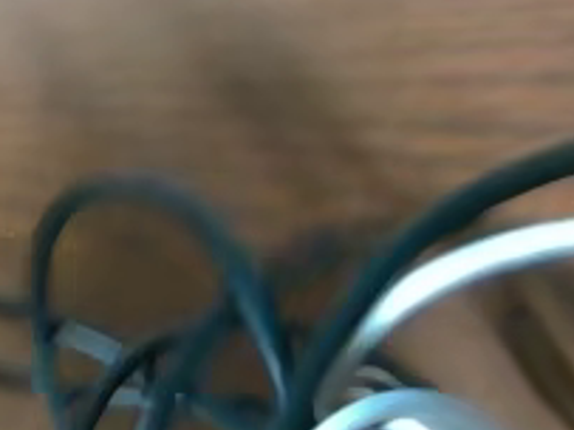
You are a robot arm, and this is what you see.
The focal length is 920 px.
The camera's distance to the surface at (400, 35) comes out to 32.3 cm.
In the comparison between the surface at (306, 72) and the surface at (21, 97), the closer to the camera is the surface at (306, 72).
The range from the camera to the surface at (566, 134) is 27.6 cm.
The camera is separated from the surface at (202, 154) by 34.8 cm.
Along the camera's viewing axis, the surface at (272, 258) is 31.0 cm out.
The surface at (179, 193) has a depth from the camera of 34.5 cm.
From the surface at (179, 193) to the surface at (272, 258) it is 5.5 cm.
Measured point to point, the surface at (21, 97) and the surface at (202, 154) are 12.2 cm apart.
